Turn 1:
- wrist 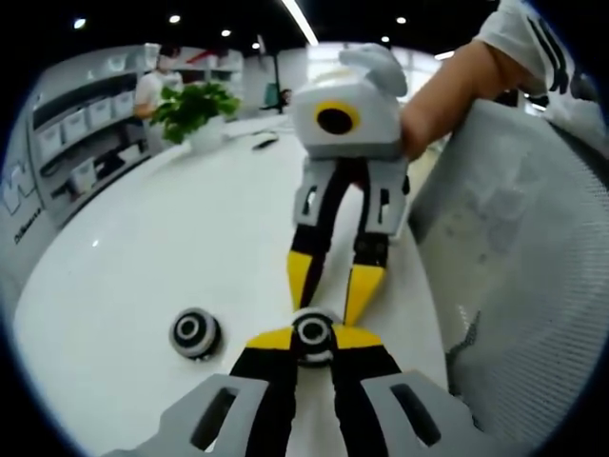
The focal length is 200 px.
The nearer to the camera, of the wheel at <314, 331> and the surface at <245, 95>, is the wheel at <314, 331>.
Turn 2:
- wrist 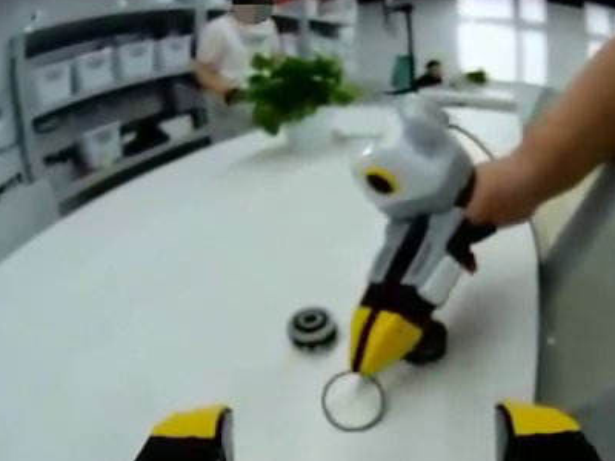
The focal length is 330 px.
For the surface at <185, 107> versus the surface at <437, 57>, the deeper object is the surface at <437, 57>.
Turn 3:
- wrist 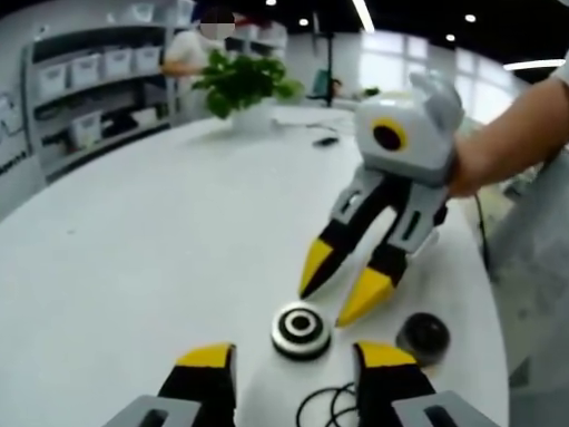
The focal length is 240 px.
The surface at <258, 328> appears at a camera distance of 163 mm.
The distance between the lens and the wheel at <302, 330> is 142 mm.
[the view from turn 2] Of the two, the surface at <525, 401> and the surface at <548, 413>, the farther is the surface at <525, 401>.
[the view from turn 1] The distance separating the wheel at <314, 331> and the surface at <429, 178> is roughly 234 mm.
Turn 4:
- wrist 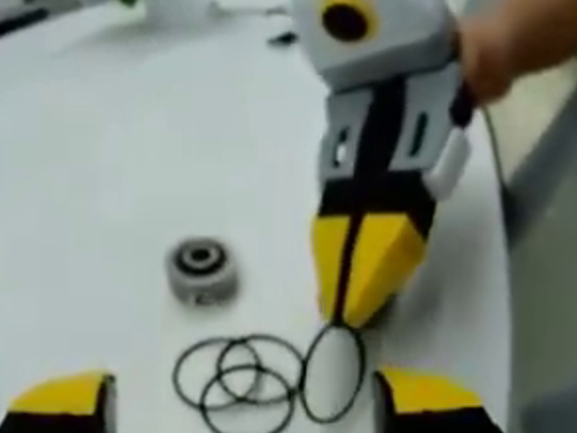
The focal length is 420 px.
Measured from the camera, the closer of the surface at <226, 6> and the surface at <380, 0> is the surface at <380, 0>.
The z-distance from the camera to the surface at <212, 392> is 189 mm.
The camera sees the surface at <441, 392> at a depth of 94 mm.
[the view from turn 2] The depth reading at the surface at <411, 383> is 215 mm.
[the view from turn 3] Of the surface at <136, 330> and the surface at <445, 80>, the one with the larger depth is the surface at <136, 330>.
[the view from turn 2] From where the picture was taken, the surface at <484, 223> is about 231 mm away.
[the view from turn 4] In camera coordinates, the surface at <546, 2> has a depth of 235 mm.
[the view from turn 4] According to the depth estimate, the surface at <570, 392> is 178 mm from the camera.
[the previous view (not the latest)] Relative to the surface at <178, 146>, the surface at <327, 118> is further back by 431 mm.
